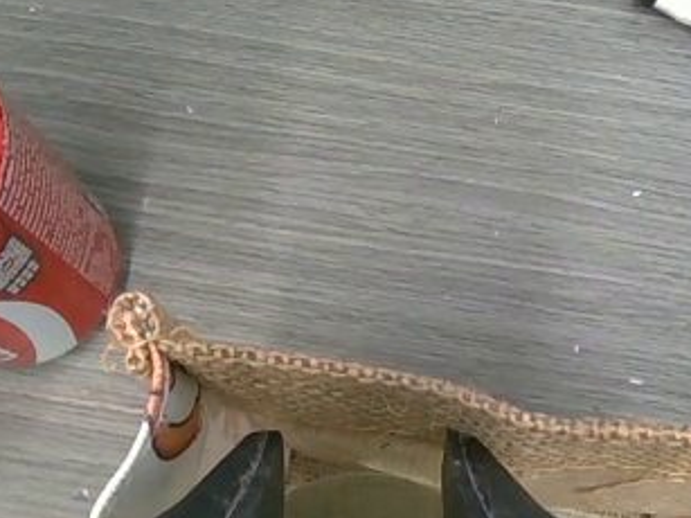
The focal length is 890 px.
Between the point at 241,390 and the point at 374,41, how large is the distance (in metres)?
0.194

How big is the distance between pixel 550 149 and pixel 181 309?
13.5cm

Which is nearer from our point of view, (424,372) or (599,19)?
(424,372)

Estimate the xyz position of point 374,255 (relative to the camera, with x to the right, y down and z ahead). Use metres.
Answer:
(0.010, -0.001, 0.295)

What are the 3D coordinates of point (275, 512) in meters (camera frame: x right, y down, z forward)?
(-0.011, 0.039, 0.134)

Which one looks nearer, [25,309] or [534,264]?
[25,309]

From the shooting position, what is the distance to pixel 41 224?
0.224 m

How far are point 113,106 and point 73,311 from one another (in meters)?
0.085

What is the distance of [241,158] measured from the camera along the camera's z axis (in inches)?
12.06

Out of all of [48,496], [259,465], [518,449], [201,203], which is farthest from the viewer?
[201,203]

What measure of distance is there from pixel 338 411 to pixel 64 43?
0.218m

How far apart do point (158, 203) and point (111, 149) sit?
2.6cm

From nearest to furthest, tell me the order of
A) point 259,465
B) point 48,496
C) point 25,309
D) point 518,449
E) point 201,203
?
1. point 259,465
2. point 518,449
3. point 25,309
4. point 48,496
5. point 201,203

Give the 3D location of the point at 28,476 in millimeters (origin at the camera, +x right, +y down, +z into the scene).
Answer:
(-101, 69, 277)

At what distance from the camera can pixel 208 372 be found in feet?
0.478

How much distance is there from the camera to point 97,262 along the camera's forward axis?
268 millimetres

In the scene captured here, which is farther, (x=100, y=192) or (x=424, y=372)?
(x=100, y=192)

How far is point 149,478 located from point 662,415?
0.626 feet

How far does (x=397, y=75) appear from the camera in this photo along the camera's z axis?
1.030 ft

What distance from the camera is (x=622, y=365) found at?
282 mm

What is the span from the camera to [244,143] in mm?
308

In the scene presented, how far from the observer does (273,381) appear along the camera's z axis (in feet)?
0.479

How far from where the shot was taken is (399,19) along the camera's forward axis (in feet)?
1.050
